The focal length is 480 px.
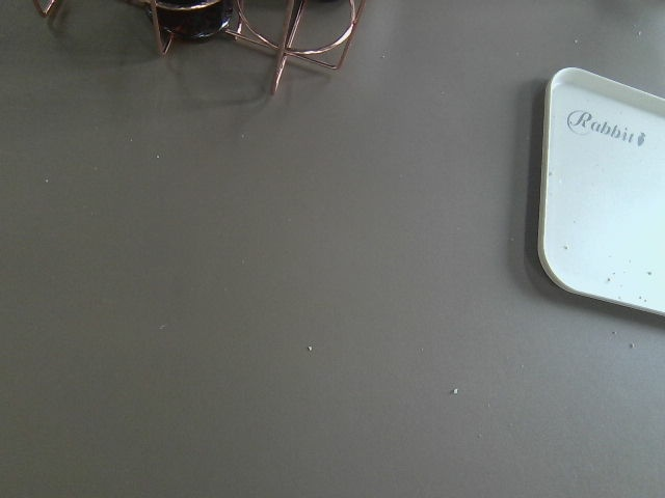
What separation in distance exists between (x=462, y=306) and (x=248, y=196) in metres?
0.184

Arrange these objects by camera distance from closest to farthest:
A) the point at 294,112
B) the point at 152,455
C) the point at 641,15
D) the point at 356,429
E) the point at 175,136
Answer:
the point at 152,455 → the point at 356,429 → the point at 175,136 → the point at 294,112 → the point at 641,15

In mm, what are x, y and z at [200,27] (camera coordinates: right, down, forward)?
(-99, -167, 358)

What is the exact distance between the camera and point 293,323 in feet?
1.119

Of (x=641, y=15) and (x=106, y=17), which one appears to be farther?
(x=641, y=15)

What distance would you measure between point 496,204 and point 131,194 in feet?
0.943

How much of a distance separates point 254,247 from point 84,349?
127 mm

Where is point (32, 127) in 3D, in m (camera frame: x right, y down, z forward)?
(-0.209, -0.087, 0.336)

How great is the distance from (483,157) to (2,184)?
0.366 meters

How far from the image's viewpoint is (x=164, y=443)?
0.302 meters

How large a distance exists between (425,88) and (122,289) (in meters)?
0.297

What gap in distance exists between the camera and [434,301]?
1.217ft

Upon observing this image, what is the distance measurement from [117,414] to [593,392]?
35.0 cm

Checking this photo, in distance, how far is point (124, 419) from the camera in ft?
0.984

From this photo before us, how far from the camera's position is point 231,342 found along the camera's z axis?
0.328 meters

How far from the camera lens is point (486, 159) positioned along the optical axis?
16.48 inches

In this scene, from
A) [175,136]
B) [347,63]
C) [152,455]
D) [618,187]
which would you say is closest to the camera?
[152,455]

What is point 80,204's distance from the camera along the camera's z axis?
0.329m

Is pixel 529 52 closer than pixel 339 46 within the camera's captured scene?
No

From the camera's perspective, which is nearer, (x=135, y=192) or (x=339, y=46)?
(x=135, y=192)

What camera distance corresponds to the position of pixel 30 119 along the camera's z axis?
0.337 metres

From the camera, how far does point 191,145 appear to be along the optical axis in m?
0.360

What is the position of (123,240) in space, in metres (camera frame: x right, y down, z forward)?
(-0.143, -0.008, 0.329)
